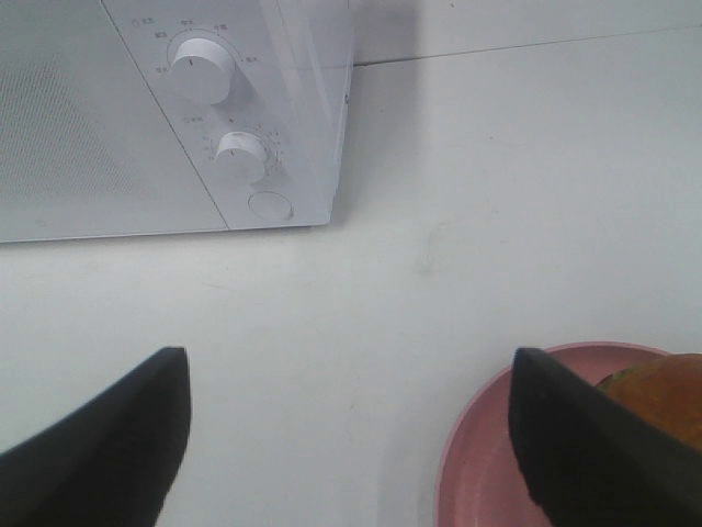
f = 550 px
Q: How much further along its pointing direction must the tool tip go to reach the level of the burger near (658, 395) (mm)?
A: 116 millimeters
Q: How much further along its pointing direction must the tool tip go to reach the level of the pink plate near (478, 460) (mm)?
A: 171 millimeters
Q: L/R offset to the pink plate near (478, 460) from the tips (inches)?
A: right: 3 inches
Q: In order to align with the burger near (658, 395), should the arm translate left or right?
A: right
